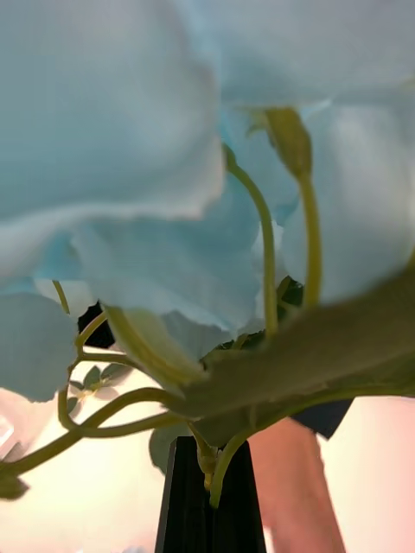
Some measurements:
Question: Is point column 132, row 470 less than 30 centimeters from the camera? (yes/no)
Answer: No

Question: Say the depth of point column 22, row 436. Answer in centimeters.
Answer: 57.1 centimeters

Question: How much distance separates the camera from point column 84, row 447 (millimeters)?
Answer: 516 millimeters

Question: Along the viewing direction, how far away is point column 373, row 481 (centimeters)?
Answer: 36.6 centimeters

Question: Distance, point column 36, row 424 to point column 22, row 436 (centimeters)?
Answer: 2.8 centimeters

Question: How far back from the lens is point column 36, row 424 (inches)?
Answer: 22.9 inches

